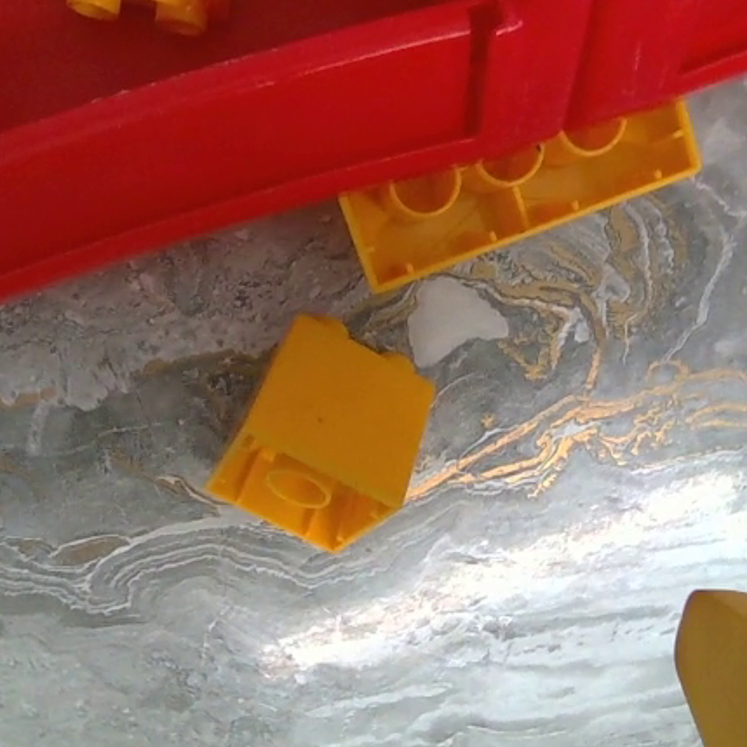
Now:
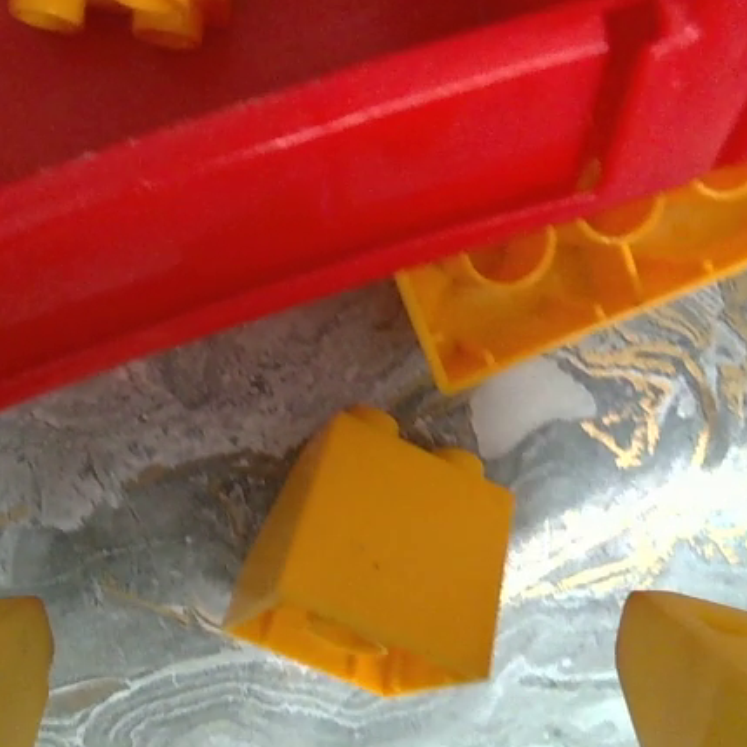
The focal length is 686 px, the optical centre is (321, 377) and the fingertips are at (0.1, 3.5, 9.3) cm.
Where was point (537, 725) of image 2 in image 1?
[459, 595]
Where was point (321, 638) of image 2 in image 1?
[281, 492]
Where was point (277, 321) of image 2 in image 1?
[257, 245]
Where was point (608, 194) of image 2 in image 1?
[483, 139]
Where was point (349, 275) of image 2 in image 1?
[300, 192]
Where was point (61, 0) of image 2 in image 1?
out of view
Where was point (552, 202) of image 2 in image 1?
[444, 144]
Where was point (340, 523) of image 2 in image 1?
[294, 388]
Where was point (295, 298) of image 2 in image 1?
[266, 206]
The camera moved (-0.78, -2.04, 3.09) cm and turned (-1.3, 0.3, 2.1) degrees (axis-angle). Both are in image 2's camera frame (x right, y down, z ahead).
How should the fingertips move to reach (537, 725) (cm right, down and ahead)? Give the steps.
In image 1: (459, 595)
Lens distortion: small
Without the rotation = (459, 595) rotated by (1.3, -0.3, -2.1) degrees = (462, 573)
Shift in y = 573 - 725 = -152 px
Pixels from centre = 573 - 377 = 196 px
Depth = (focal length * move down - pixels from centre * move ahead) / shift = (686 * (-2.04) - 196 * 3.09) / (-152) = (-1399.44 - 605.64) / (-152) = -2005.08 / (-152) = 13.2 cm
Right of the camera = (x - centre x) * depth / focal length = (537 - 321) * 13.2 / 686 = 4.2 cm
Down from the camera = (y - centre y) * depth / focal length = (725 - 377) * 13.2 / 686 = 6.7 cm
From the fingertips = (right, down, depth) - fingertips = (4.2, 6.7, 13.2) - (0.1, 3.5, 9.3) = (4.1, 3.2, 3.9) cm
If I closed now, would that point be between the fingertips? no
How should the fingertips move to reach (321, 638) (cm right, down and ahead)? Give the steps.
In image 1: (281, 492)
Lens distortion: small
Without the rotation = (281, 492) rotated by (1.3, -0.3, -2.1) degrees = (281, 478)
Shift in y = 478 - 638 = -160 px
Pixels from centre = 478 - 377 = 101 px
Depth = (focal length * move down - pixels from centre * move ahead) / shift = (686 * (-2.04) - 101 * 3.09) / (-160) = (-1399.44 - 312.09) / (-160) = -1711.53 / (-160) = 10.7 cm
Right of the camera = (x - centre x) * depth / focal length = (321 - 321) * 10.7 / 686 = 0.0 cm
Down from the camera = (y - centre y) * depth / focal length = (638 - 377) * 10.7 / 686 = 4.1 cm
From the fingertips = (right, down, depth) - fingertips = (0.0, 4.1, 10.7) - (0.1, 3.5, 9.3) = (-0.1, 0.6, 1.4) cm
If I closed now, would that point be between the fingertips? maybe
